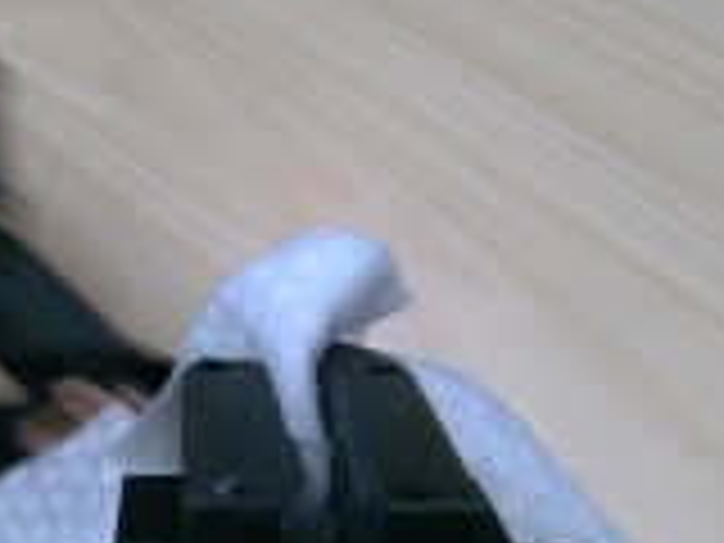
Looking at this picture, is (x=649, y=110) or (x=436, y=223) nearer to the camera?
(x=436, y=223)

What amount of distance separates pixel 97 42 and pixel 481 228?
0.421ft

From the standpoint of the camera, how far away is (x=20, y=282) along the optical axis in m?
0.139

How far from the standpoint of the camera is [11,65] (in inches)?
10.96

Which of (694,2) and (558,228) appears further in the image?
(694,2)

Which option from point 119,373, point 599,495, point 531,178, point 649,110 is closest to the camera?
point 119,373

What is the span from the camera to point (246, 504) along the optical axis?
0.227 feet

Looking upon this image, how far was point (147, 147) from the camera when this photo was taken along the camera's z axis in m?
0.256

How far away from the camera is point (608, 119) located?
27.2 centimetres

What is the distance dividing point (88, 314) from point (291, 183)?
114 millimetres

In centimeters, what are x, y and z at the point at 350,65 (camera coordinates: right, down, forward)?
(-0.4, -5.7, 28.3)

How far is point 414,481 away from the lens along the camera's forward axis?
7.5cm

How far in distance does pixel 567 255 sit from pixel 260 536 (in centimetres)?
17.7

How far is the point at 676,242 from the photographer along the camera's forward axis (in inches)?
9.54

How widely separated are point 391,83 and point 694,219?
8.5 cm

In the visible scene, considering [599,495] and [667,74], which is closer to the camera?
[599,495]

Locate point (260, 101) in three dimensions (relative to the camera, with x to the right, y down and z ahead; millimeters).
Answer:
(-29, -46, 271)

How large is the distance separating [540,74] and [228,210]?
0.098 metres

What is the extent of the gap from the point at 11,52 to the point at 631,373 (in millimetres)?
192

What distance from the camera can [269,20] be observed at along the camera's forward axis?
0.298m

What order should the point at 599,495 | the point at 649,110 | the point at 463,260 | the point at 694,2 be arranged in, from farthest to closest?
the point at 694,2, the point at 649,110, the point at 463,260, the point at 599,495

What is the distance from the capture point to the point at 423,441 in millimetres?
82

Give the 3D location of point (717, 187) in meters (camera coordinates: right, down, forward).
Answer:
(0.083, -0.019, 0.256)
